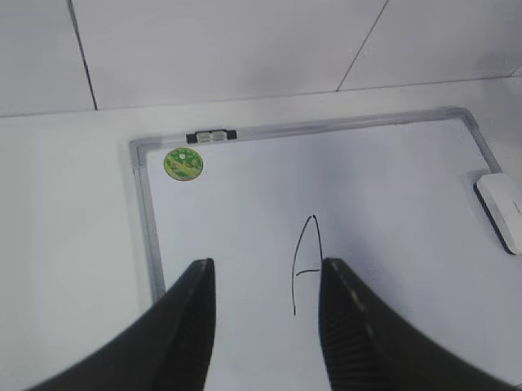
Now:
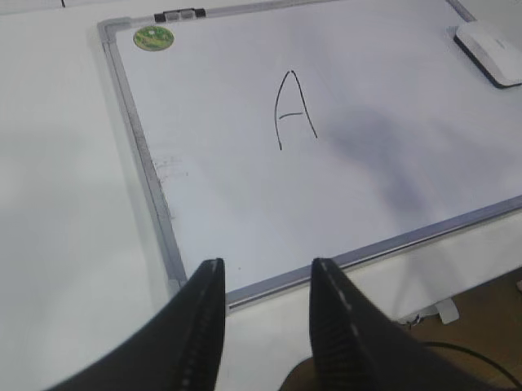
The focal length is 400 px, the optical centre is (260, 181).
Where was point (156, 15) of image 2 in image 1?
[188, 136]
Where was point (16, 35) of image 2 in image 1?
[46, 146]
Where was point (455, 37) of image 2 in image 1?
[475, 186]
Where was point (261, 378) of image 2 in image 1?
out of view
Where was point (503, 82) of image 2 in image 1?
[513, 250]
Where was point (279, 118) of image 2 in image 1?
[296, 275]
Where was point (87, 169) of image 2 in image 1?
[105, 322]
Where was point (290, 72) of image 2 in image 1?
[312, 218]
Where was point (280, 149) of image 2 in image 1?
[294, 315]
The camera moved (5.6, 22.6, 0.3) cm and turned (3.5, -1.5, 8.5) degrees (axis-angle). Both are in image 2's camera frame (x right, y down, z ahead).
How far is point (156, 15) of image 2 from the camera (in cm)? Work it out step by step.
In image 1: (188, 136)
Lens distortion: small
Corrected for the turn = (188, 136) rotated by (-3.5, 1.5, -8.5) degrees = (195, 171)
Shift in y = 171 - 15 = 156 px
Pixels from centre = 171 - 181 = -10 px
Depth = (focal length * move down - pixels from centre * move ahead) / shift = (400 * 22.6 - (-10) * 0.3) / 156 = (9040 - (-3)) / 156 = 9043 / 156 = 58.0 cm
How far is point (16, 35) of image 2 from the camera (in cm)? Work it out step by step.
In image 1: (46, 146)
Lens distortion: small
Corrected for the turn = (46, 146) rotated by (-3.5, 1.5, -8.5) degrees = (59, 201)
Shift in y = 201 - 35 = 166 px
Pixels from centre = 201 - 181 = 20 px
Depth = (focal length * move down - pixels from centre * move ahead) / shift = (400 * 22.6 - 20 * 0.3) / 166 = (9040 - 6) / 166 = 9034 / 166 = 54.4 cm
